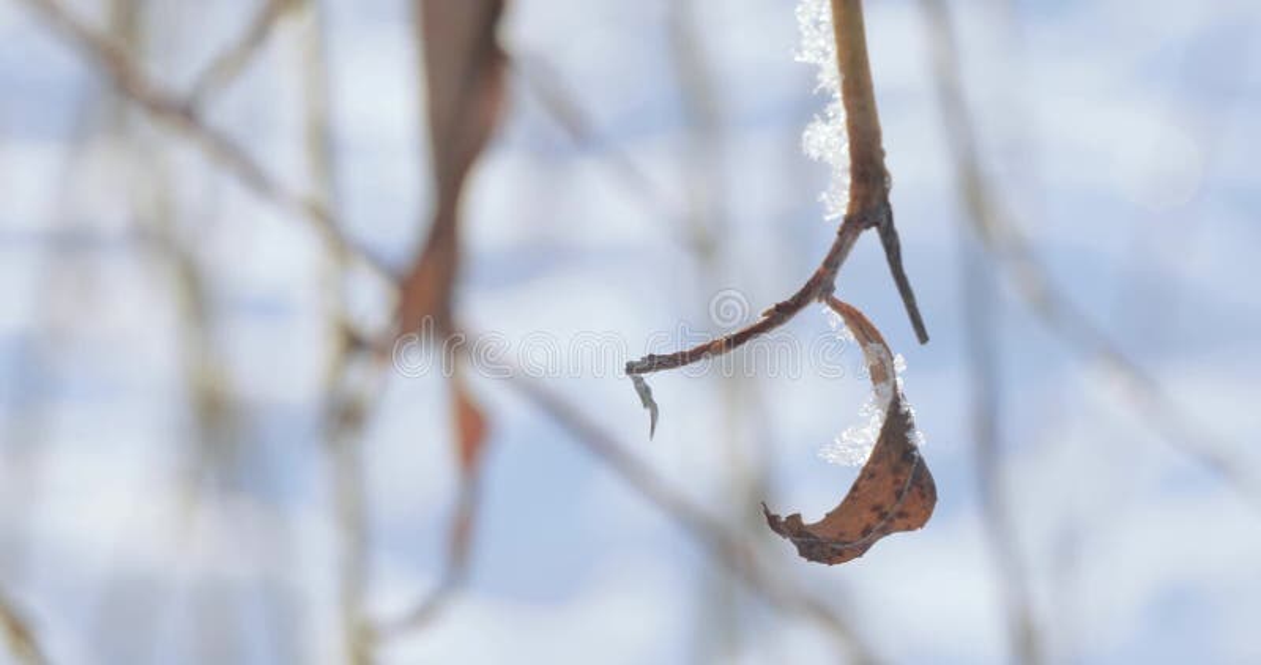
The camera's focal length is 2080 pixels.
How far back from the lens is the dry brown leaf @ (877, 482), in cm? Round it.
19 centimetres
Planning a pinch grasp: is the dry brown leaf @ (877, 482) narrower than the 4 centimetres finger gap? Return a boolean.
true
